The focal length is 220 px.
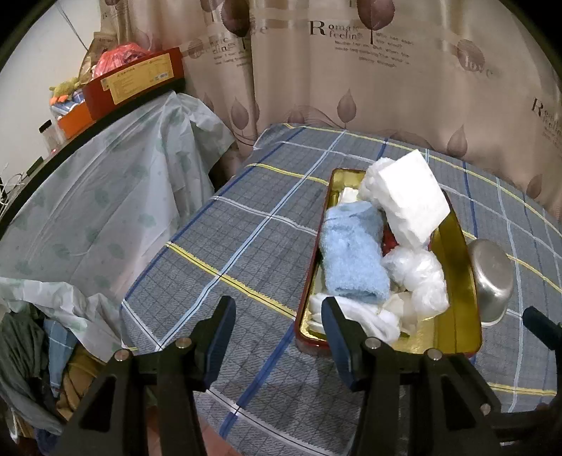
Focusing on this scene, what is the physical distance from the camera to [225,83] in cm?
44.8

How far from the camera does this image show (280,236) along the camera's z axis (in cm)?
28.0

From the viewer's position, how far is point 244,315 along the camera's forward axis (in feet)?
0.687

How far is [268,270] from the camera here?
9.69 inches

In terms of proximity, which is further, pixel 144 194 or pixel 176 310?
pixel 144 194

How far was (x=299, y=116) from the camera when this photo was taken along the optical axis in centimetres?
55.7

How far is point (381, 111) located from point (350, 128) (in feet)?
0.330

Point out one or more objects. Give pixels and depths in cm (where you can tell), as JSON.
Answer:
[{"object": "crumpled clear plastic bag", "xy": [419, 275]}, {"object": "plastic-covered counter", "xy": [104, 196], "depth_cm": 48.1}, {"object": "white foam block", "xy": [408, 196], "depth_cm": 15.8}, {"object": "folded light-blue towel", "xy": [352, 256], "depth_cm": 18.5}, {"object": "upturned steel bowl", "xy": [489, 275]}]

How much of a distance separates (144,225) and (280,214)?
1.784 ft

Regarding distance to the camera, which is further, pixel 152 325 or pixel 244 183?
pixel 244 183

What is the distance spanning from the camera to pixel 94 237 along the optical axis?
0.478 meters

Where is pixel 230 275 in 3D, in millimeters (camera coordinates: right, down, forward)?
(-58, 56, 244)

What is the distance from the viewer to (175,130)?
618 millimetres

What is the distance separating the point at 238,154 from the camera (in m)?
0.767

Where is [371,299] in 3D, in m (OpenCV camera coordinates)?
(0.077, 0.060, 0.167)

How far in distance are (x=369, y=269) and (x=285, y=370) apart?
0.119 meters

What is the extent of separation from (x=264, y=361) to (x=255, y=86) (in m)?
0.541
